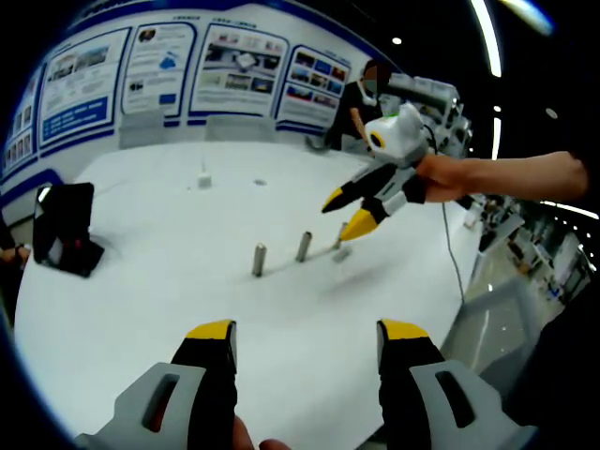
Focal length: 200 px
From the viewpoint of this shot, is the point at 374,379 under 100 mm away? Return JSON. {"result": false}
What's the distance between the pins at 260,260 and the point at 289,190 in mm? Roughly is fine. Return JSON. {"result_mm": 338}
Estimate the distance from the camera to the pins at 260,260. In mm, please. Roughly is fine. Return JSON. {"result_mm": 266}
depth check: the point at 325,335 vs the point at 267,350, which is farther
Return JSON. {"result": "point at 325,335"}
